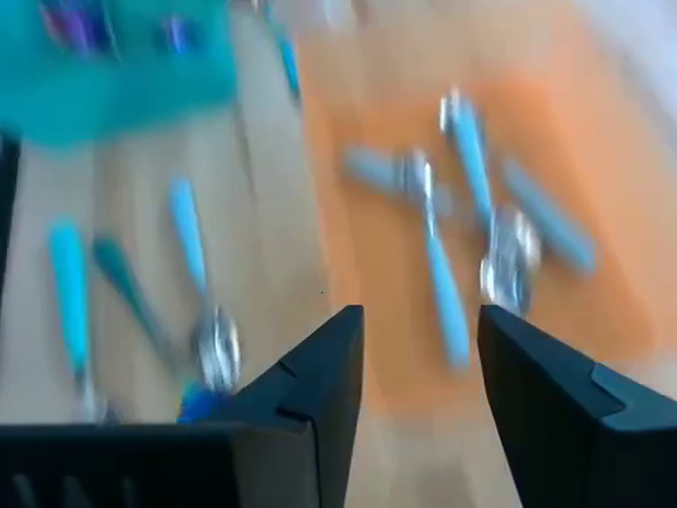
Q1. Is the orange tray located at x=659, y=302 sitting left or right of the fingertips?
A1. right

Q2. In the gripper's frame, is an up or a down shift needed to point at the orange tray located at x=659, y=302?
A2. down

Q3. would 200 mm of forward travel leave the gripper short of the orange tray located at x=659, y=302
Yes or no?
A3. no

